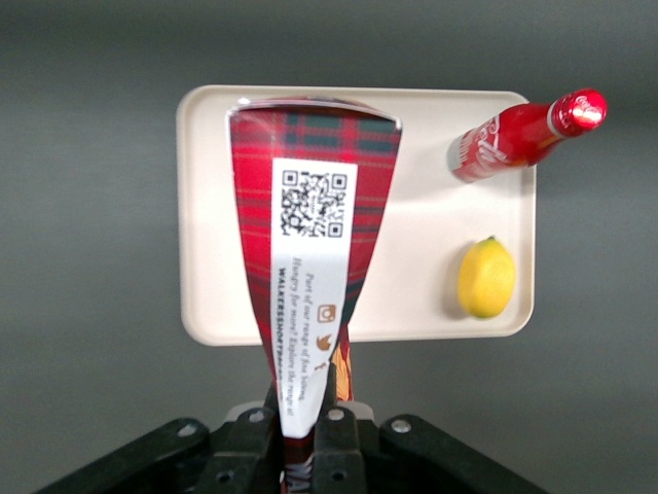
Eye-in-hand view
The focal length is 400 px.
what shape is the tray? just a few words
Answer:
rectangle with rounded corners
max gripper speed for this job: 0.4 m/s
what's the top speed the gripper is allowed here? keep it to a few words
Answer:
0.4 m/s
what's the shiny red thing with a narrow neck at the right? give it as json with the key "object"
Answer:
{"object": "bottle"}
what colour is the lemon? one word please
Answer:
yellow
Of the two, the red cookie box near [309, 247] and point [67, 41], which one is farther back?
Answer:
point [67, 41]
